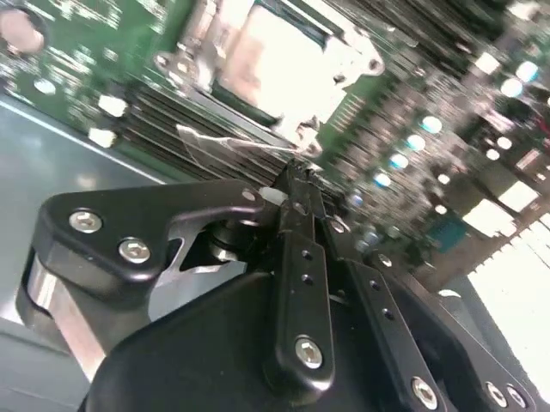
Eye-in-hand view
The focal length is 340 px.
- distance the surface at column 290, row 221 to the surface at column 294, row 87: 0.095 m
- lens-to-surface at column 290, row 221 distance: 0.109 m
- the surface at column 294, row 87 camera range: 0.176 m
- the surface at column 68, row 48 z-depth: 0.175 m
